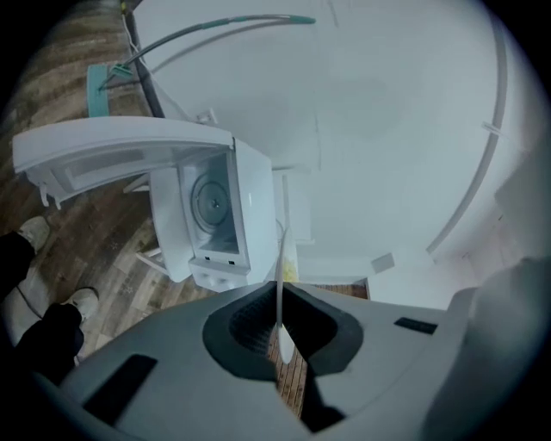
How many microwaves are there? There is one microwave.
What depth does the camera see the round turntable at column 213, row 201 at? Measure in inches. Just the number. 19.7
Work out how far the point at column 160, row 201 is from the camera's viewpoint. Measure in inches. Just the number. 12.9
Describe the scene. A wide-angle view from a gripper shows a white microwave on a white stand, against a pale wall. The floor looks like wood planks, and a person's shoes and dark trousers are visible at the left. A teal object with a long curved arm is near the top left.
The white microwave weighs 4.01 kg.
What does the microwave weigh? The microwave weighs 4.01 kg.
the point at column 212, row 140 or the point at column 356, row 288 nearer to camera point at column 212, row 140
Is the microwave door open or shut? Open
